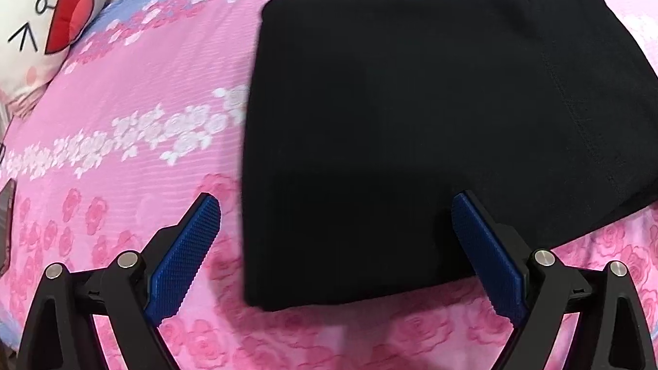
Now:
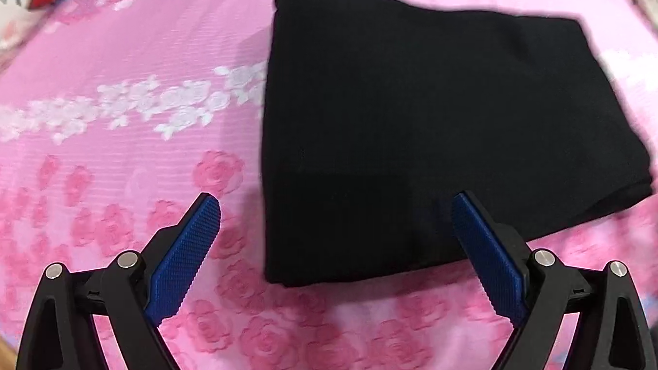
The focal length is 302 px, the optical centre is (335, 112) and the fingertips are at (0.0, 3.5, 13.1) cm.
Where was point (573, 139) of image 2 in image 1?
[591, 125]
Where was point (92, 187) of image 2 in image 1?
[107, 216]
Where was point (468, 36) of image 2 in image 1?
[461, 20]
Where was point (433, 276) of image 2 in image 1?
[435, 296]
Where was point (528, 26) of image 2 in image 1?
out of view
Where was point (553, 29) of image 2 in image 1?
out of view
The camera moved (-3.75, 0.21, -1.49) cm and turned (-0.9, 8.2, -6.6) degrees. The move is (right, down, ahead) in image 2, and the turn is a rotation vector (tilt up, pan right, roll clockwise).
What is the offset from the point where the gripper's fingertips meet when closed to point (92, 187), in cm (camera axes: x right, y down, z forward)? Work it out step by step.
Same point in image 1: (107, 216)
Lens distortion: too large to triangulate
Estimated depth ≈ 19.2 cm
Right of the camera ≈ -21.0 cm
Down from the camera ≈ 6.5 cm
Offset = (right, down, depth) − fingertips = (-21.0, 6.5, 19.2) − (0.0, 3.5, 13.1) = (-21.0, 3.0, 6.1) cm
Is that point where the fingertips would close? no
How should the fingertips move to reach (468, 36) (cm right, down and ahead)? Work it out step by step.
Same point in image 1: (461, 20)
Lens distortion: noticeable, but triangulation still works here
Corrected for the turn = (461, 20) rotated by (0.9, -8.2, 6.6) degrees = (423, 32)
Parallax in x = 423 − 468 = -45 px
Pixels from centre = 423 − 335 = 88 px
Depth = (focal length × move right − pixels from centre × move ahead) ÷ parallax = (302 × (-3.75) − 88 × (-1.49)) ÷ (-45) = (-1132.5 − (-131.12)) ÷ (-45) = -1001.38 ÷ (-45) = 22.3 cm
Right of the camera ≈ 10.8 cm
Down from the camera ≈ -6.2 cm
Offset = (right, down, depth) − fingertips = (10.8, -6.2, 22.3) − (0.0, 3.5, 13.1) = (10.8, -9.7, 9.2) cm
Is that point where the fingertips would close? no
